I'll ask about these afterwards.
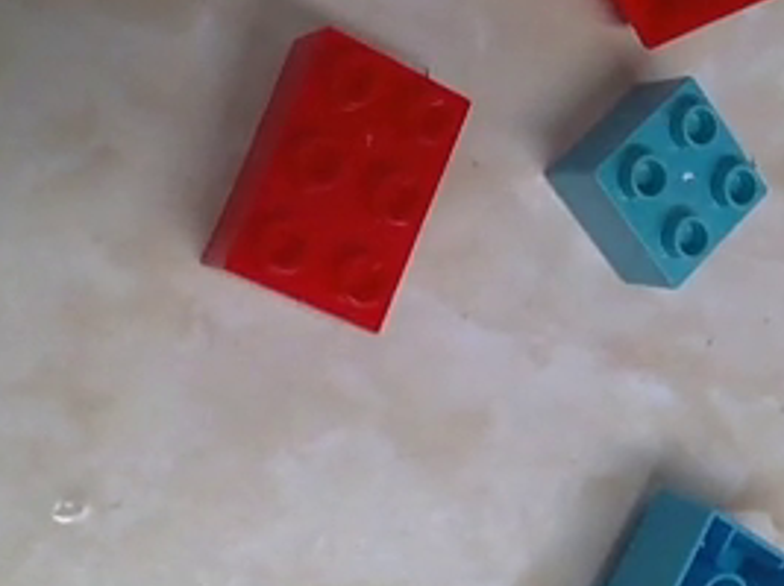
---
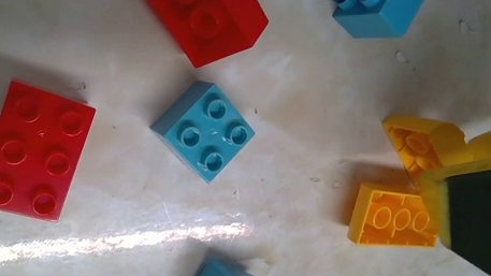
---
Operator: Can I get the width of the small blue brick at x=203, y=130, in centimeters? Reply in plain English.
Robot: The true width of the small blue brick at x=203, y=130 is 3.5 cm.
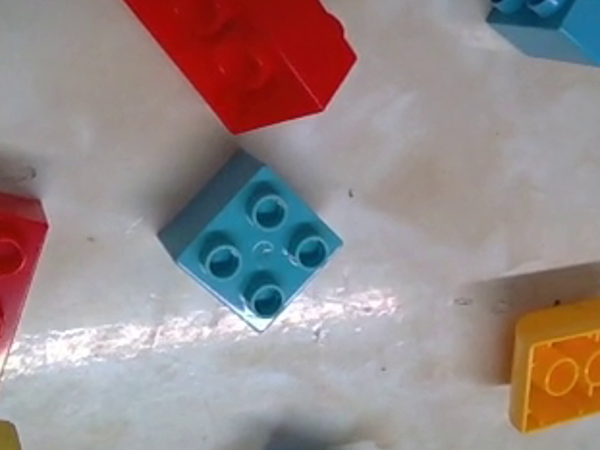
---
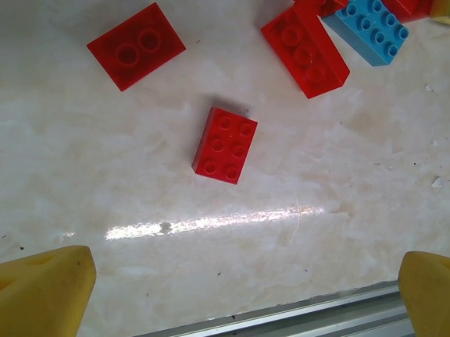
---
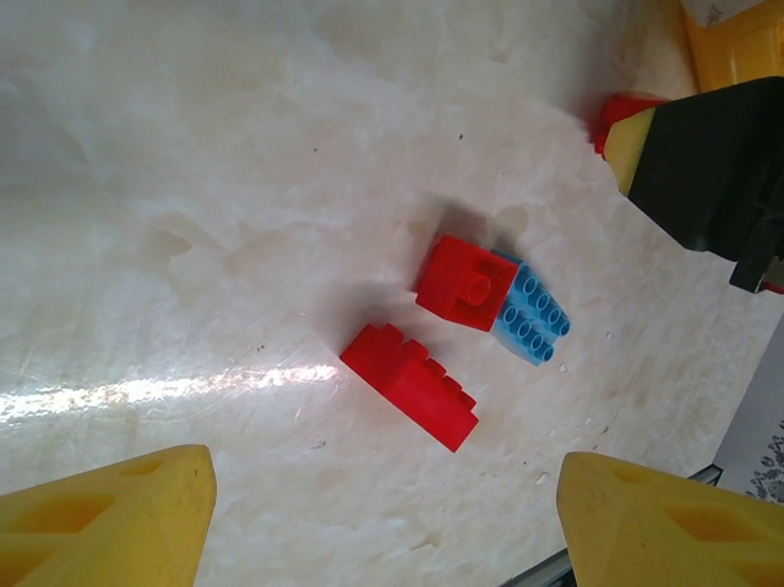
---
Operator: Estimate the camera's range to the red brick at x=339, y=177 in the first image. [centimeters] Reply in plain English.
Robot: The distance between the lens and the red brick at x=339, y=177 in the first image is 20.5 cm.
